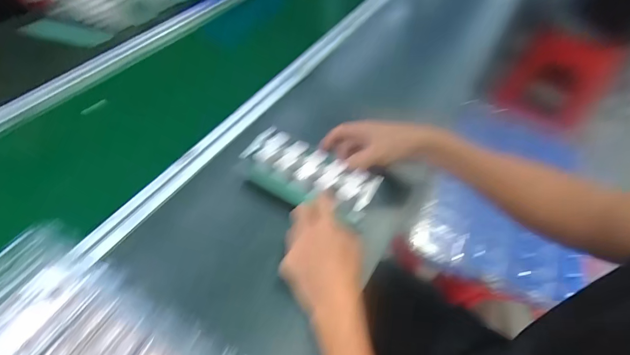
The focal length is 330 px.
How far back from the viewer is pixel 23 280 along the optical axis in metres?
0.358

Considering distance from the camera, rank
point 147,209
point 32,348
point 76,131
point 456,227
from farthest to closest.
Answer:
1. point 76,131
2. point 456,227
3. point 147,209
4. point 32,348

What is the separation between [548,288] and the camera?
594mm

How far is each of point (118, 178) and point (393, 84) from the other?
986 millimetres

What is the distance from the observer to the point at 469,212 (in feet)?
2.148

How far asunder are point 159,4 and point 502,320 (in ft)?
4.069

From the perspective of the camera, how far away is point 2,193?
0.855 metres

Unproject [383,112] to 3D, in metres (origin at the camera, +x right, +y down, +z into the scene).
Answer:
(0.282, -0.266, 1.373)

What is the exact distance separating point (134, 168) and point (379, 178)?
2.310 feet

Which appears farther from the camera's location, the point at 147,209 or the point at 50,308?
the point at 147,209

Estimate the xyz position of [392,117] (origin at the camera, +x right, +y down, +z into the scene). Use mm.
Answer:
(332, -258, 1428)

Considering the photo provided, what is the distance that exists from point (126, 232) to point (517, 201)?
20.50 inches

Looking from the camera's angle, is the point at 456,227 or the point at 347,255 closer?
the point at 347,255

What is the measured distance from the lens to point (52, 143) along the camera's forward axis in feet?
2.803

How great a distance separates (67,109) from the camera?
842 mm

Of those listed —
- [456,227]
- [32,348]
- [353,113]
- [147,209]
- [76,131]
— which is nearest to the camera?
[32,348]

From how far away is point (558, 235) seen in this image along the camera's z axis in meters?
0.423

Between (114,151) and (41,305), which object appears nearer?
(41,305)

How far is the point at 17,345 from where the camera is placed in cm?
33.1

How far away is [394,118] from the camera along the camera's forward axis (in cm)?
147.0

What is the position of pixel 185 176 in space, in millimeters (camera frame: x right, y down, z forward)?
(-208, -1, 533)

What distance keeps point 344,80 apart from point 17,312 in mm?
887

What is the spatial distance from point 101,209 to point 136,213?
1.742ft
